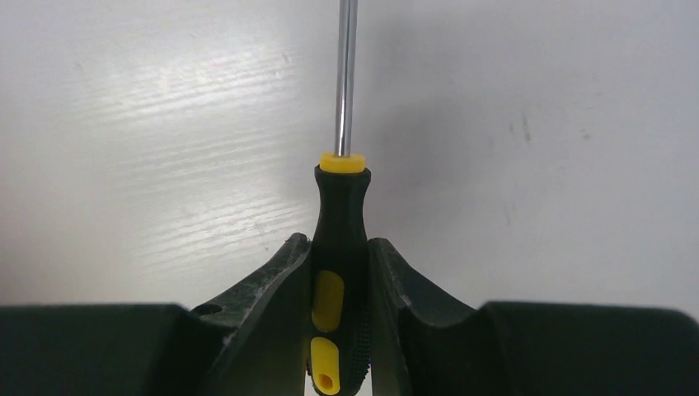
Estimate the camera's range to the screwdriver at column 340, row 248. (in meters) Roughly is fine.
Approximately 0.12 meters.

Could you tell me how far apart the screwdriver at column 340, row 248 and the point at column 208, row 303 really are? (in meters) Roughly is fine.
Somewhere around 0.05 meters.

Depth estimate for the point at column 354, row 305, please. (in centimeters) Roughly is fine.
Depth: 13 centimeters.

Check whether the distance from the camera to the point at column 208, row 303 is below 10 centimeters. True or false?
true

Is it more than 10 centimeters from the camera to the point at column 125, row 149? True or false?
true

